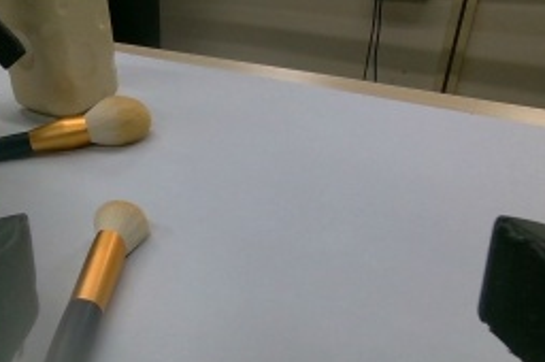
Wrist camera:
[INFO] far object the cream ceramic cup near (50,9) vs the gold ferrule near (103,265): cream ceramic cup
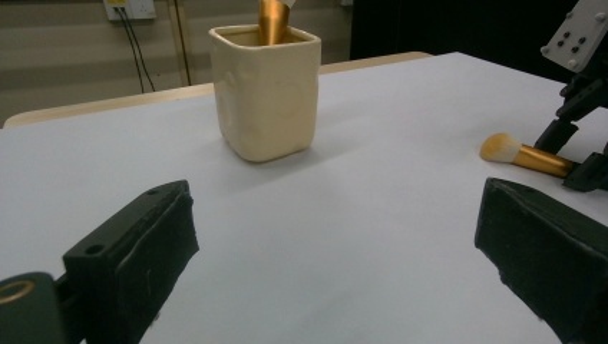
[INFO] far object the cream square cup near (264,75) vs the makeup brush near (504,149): makeup brush
